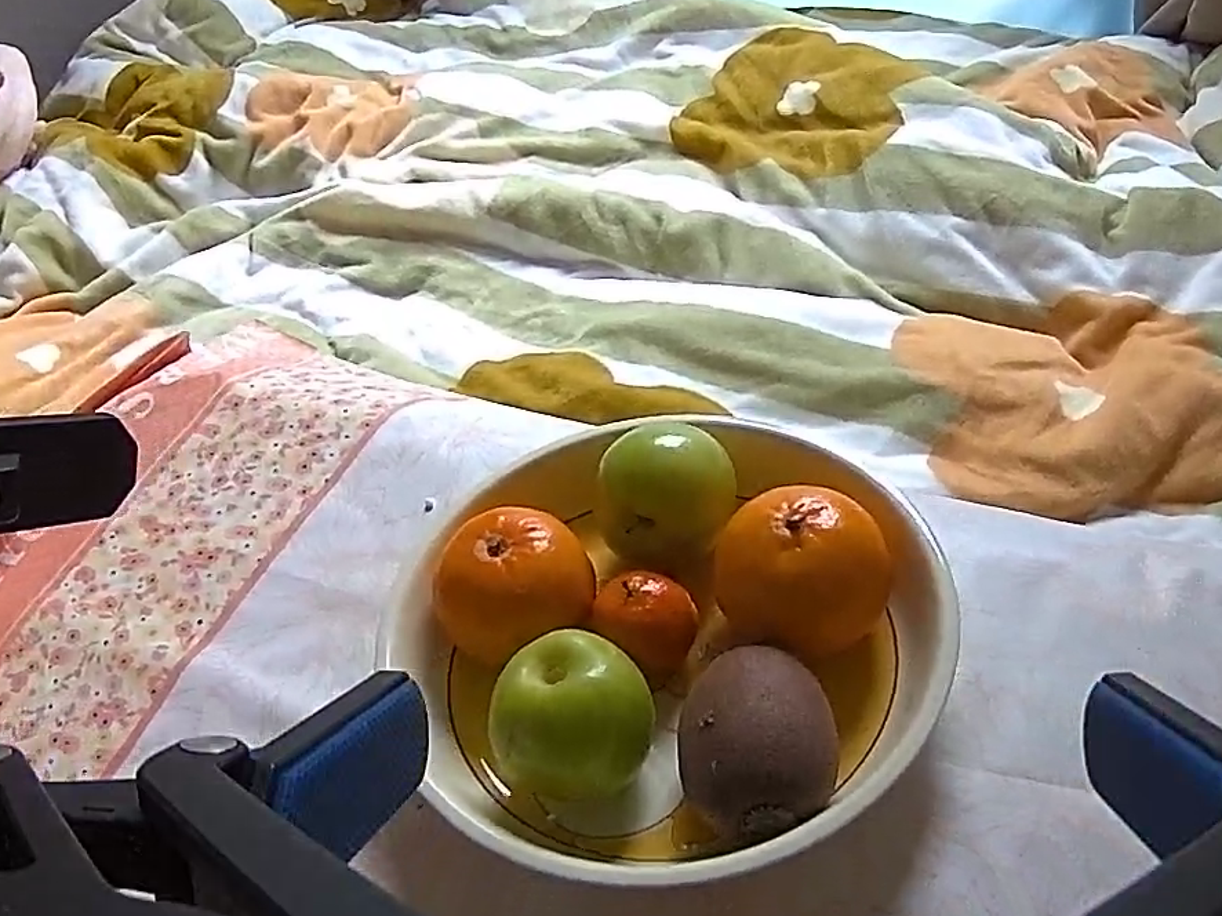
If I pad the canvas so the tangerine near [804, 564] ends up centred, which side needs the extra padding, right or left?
right
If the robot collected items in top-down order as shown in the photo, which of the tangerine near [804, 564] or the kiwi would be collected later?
the kiwi
